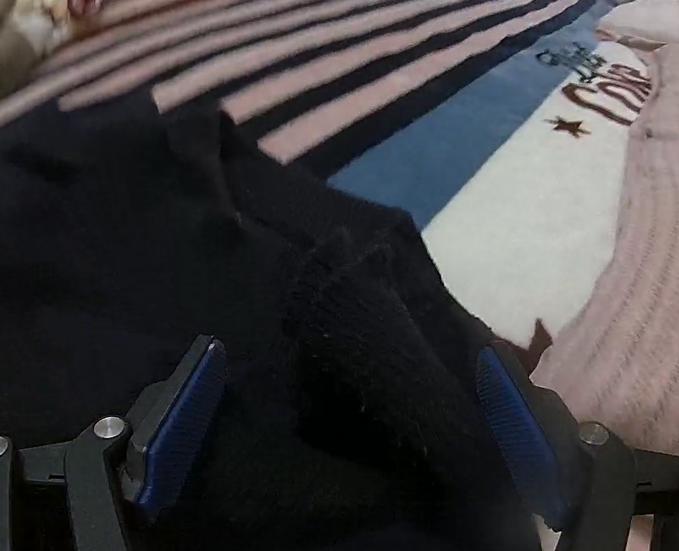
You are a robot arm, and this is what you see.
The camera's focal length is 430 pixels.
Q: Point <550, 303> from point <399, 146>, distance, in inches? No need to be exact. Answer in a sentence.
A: Measured point to point, point <550, 303> and point <399, 146> are 6 inches apart.
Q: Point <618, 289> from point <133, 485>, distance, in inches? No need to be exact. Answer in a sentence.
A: Measured point to point, point <618, 289> and point <133, 485> are 7 inches apart.
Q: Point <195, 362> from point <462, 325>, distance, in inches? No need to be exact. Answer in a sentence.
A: Measured point to point, point <195, 362> and point <462, 325> are 4 inches apart.
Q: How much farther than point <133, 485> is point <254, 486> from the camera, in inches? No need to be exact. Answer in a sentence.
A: The camera's distance to point <254, 486> is greater than its distance to point <133, 485> by 2 inches.
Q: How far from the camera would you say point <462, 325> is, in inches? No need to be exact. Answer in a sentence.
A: In this image, the depth of point <462, 325> is roughly 7 inches.
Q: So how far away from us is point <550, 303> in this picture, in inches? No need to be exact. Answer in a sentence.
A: Measured from the camera, point <550, 303> is 8 inches away.
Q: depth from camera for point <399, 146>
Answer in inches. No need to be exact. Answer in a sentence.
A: Point <399, 146> appears at a camera distance of 11 inches.
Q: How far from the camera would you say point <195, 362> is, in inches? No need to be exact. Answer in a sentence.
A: Along the camera's viewing axis, point <195, 362> is 4 inches out.
